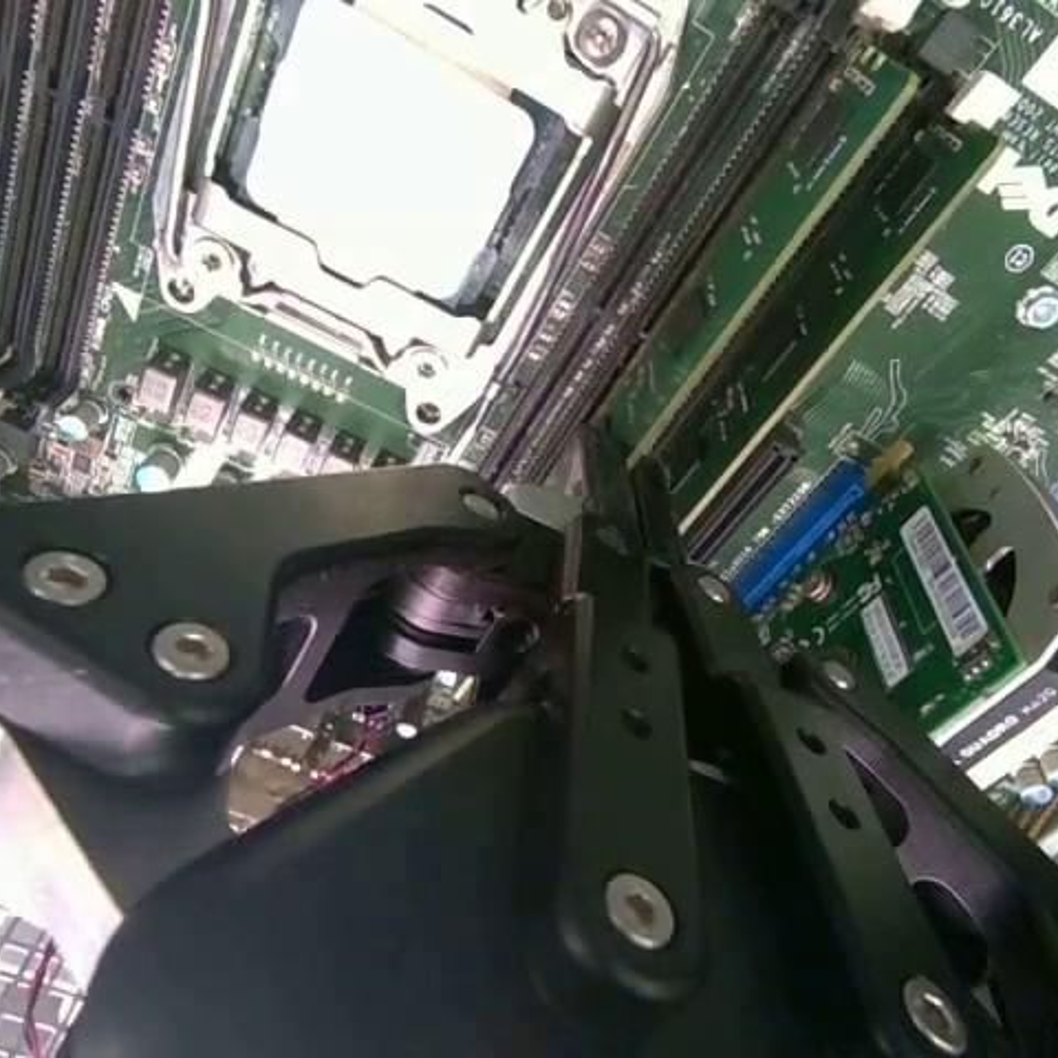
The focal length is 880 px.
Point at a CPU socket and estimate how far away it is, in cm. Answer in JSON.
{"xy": [406, 166], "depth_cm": 15.4}
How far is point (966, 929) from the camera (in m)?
0.098
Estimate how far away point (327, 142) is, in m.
0.152
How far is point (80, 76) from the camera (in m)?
0.153
